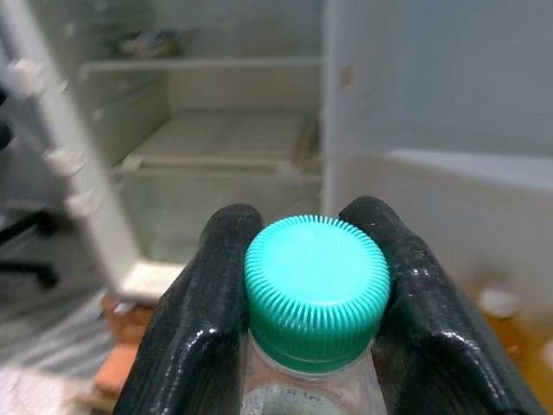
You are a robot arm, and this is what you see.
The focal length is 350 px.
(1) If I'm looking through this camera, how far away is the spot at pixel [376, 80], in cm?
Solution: about 27.7 cm
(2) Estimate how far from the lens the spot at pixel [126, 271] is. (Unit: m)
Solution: about 0.683 m
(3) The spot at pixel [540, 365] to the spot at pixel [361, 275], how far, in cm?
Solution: about 34.6 cm
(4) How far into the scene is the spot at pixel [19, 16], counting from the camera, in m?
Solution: about 0.439 m
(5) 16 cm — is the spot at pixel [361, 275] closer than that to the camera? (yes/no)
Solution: yes
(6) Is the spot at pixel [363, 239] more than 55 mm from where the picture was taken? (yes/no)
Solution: yes
